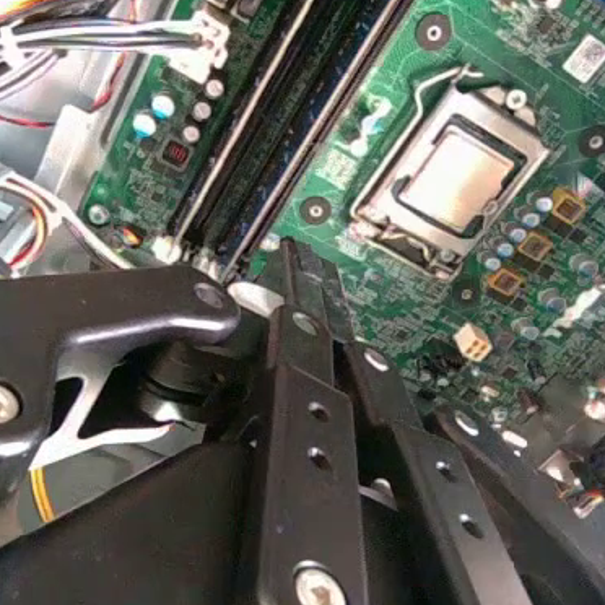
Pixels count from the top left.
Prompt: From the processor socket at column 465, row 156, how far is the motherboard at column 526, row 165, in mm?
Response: 21 millimeters

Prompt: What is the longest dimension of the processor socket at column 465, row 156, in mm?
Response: 65 millimeters

